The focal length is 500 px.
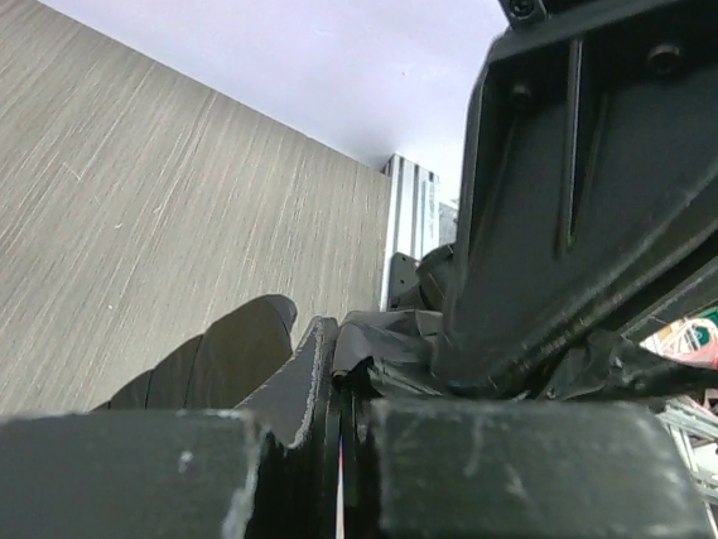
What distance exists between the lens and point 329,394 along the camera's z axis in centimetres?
8.7

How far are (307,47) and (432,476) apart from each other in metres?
0.74

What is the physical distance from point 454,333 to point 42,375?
427 mm

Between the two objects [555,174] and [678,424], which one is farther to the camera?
[678,424]

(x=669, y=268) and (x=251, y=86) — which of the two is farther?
(x=251, y=86)

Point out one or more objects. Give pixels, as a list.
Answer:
- film (391, 346)

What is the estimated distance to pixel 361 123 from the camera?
0.78 m

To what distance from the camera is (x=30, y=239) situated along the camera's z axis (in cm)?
46.3

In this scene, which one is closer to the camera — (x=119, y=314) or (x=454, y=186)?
(x=119, y=314)

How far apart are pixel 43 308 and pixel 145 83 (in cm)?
34.3

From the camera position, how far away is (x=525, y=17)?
11.8cm

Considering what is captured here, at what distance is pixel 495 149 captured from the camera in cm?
11.9

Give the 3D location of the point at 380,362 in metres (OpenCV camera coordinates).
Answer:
(0.004, 0.020, 0.105)

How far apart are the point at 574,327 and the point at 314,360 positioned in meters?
0.05

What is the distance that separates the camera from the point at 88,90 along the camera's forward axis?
1.926 ft

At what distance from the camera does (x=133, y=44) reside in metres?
0.69

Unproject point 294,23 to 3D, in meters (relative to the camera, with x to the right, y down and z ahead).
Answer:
(-0.087, -0.332, 0.662)

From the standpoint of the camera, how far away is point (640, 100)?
0.335 ft
